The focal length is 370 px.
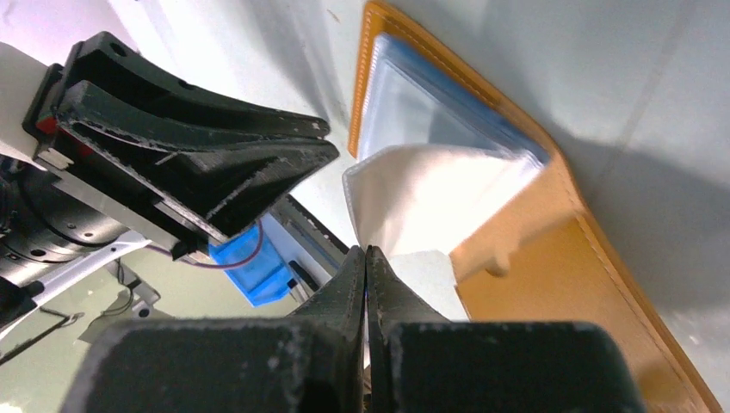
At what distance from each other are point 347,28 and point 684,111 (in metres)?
0.120

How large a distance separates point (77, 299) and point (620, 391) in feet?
3.718

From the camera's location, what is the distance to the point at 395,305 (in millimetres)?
85

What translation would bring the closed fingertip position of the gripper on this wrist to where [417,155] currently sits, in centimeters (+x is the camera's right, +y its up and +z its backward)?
(1.9, 3.7, 1.3)

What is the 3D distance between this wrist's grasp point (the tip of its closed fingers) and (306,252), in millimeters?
412

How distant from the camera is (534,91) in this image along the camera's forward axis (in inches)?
4.18

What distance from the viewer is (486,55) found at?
0.364 feet

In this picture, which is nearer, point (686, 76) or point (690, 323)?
point (686, 76)

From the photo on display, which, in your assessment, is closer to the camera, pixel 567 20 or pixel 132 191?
pixel 567 20

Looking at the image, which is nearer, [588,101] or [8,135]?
[588,101]

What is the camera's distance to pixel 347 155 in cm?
23.3

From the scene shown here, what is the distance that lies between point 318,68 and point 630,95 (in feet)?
0.477

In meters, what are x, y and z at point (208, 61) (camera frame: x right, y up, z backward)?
(-0.145, 0.134, -0.335)

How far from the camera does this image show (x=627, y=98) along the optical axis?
0.088 m

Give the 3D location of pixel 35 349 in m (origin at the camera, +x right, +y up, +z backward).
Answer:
(-0.782, -0.333, -0.863)

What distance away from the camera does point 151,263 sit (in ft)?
3.132

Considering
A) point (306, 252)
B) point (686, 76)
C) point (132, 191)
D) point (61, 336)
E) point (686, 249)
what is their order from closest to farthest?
point (686, 76) < point (686, 249) < point (132, 191) < point (306, 252) < point (61, 336)

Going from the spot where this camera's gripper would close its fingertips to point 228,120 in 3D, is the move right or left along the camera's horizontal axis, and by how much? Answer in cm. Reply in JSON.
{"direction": "left", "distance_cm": 7.5}

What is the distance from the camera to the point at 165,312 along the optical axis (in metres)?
1.011

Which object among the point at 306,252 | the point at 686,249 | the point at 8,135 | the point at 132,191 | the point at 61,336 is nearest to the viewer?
the point at 686,249

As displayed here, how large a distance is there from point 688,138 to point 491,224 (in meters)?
0.074

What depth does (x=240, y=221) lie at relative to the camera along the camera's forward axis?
0.211 metres

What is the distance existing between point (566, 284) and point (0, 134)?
8.19 inches

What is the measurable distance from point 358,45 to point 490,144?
74 millimetres

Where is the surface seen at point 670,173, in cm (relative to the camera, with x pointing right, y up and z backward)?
(7.6, 0.9, -9.2)

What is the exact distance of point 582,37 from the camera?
0.088m

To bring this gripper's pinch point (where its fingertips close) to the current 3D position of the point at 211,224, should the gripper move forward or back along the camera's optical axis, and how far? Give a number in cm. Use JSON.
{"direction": "forward", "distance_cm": 4.7}
